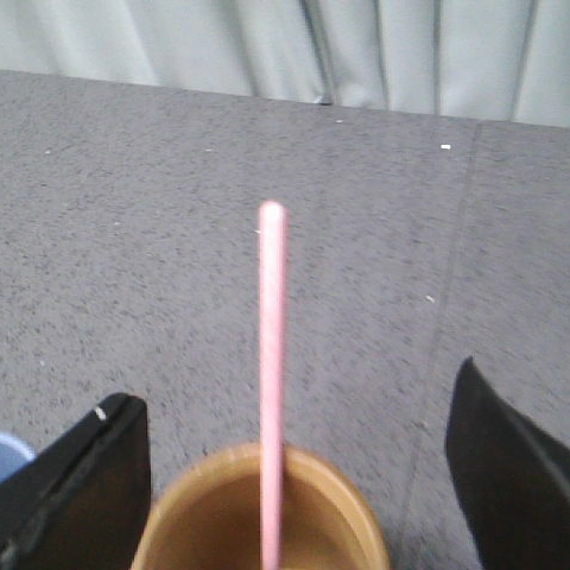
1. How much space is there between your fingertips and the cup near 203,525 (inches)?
Around 5.0 inches to the cup near 203,525.
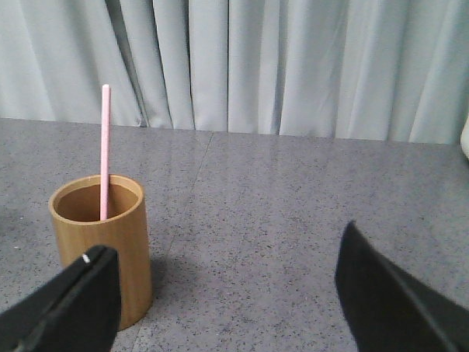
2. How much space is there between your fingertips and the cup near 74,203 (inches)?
Around 11.4 inches to the cup near 74,203.
